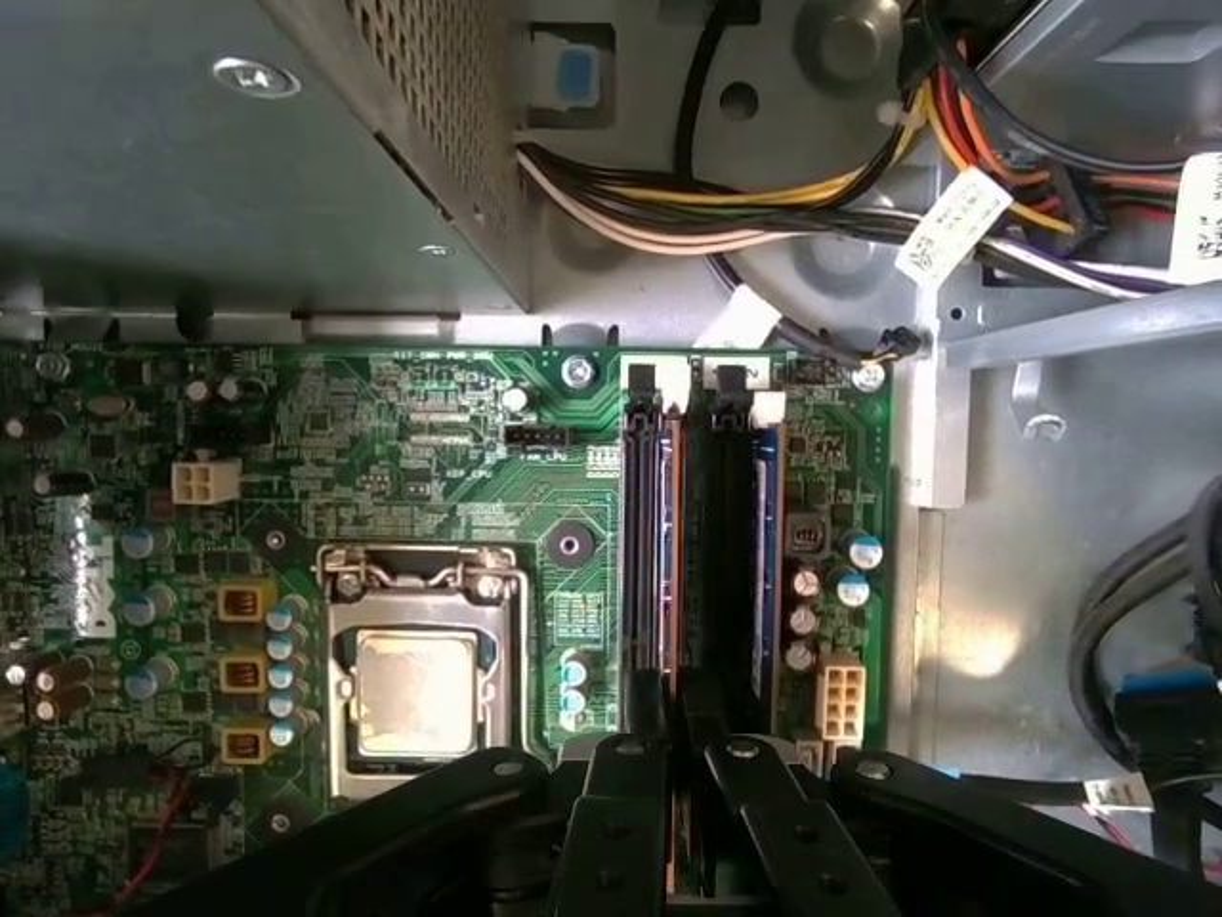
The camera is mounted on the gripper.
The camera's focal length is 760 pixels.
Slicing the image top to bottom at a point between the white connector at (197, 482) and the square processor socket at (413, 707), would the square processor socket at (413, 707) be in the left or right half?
right

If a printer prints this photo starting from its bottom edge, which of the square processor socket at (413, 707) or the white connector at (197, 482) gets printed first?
the square processor socket

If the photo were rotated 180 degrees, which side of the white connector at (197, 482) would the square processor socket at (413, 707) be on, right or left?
left

